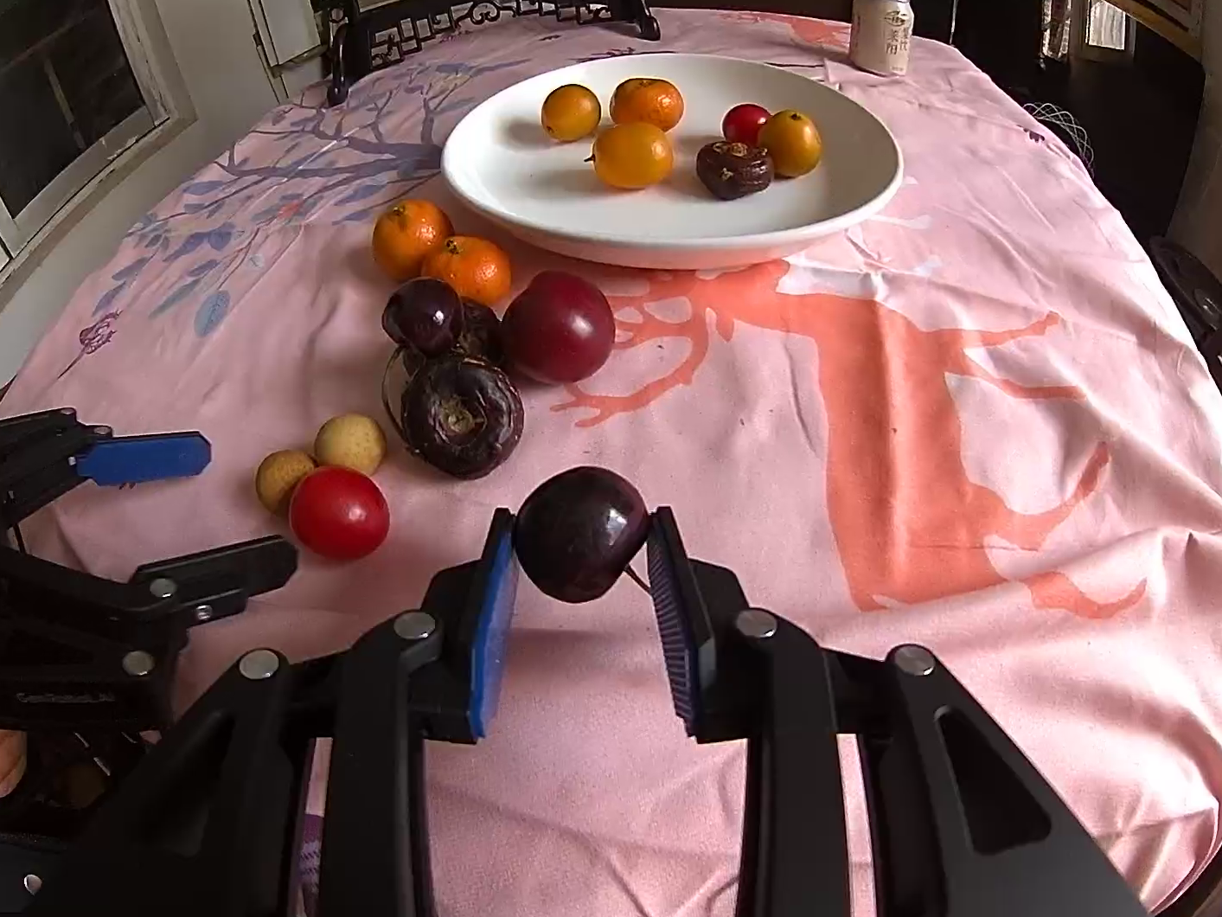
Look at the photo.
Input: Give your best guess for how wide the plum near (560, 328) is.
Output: The real-world width of the plum near (560, 328) is close to 3.9 centimeters.
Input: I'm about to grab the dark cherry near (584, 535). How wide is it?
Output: Side to side, the width of the dark cherry near (584, 535) is about 3.1 centimeters.
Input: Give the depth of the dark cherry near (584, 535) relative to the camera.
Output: The depth at the dark cherry near (584, 535) is 10.8 centimeters.
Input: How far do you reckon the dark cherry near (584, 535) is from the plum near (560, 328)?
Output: The dark cherry near (584, 535) and the plum near (560, 328) are 8.4 centimeters apart.
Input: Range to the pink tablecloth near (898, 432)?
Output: The pink tablecloth near (898, 432) has a depth from the camera of 16.3 centimeters.
